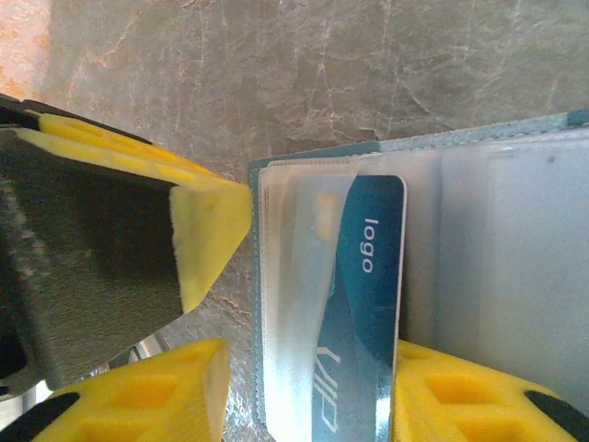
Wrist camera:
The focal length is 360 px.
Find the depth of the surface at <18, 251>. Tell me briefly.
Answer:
It's 7.1 centimetres away.
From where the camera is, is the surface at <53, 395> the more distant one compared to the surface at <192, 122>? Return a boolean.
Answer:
false
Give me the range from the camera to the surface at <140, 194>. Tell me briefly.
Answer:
Roughly 8.1 centimetres.
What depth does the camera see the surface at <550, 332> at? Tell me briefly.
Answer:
That's 6.9 centimetres.
